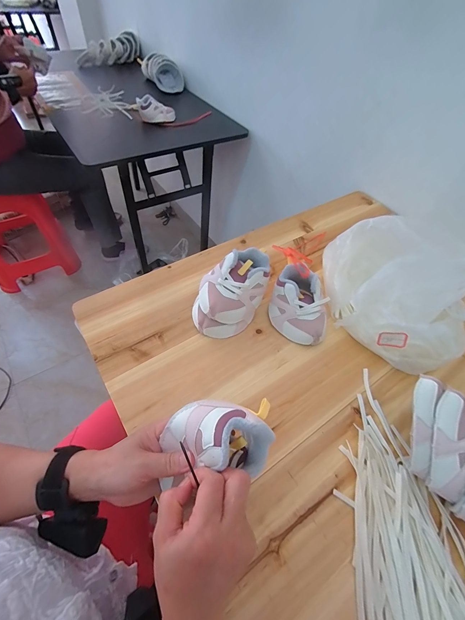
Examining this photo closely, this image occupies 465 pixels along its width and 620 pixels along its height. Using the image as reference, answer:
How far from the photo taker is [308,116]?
1424mm

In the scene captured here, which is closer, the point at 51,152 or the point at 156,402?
the point at 156,402

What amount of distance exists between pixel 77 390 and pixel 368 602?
114.8 centimetres

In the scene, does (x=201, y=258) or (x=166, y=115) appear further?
(x=166, y=115)

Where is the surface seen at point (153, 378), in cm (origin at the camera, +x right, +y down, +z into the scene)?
(-11.9, 10.2, 40.1)

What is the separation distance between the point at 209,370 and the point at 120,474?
191 mm

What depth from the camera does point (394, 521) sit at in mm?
323

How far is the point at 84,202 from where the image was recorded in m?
1.459

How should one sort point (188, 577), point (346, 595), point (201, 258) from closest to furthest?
1. point (188, 577)
2. point (346, 595)
3. point (201, 258)

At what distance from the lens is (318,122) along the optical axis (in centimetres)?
145.3

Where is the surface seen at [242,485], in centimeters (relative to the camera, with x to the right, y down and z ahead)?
(0.8, 15.2, 23.3)

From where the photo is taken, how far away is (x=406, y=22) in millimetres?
1217

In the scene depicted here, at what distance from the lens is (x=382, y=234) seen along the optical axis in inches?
19.82

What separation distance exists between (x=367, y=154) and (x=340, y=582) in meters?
1.819

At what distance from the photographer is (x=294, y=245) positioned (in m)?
0.619

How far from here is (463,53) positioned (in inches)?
49.51

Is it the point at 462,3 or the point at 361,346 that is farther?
the point at 462,3

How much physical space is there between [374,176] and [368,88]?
41.0 centimetres

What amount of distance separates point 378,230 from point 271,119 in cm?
119.9

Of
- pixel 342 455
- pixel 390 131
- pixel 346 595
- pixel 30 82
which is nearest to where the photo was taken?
pixel 346 595

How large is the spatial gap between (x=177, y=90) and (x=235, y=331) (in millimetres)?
1275

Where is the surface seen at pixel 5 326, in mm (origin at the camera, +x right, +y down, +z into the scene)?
(-1090, 79, 1256)

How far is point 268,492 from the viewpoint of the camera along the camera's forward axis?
0.334 meters
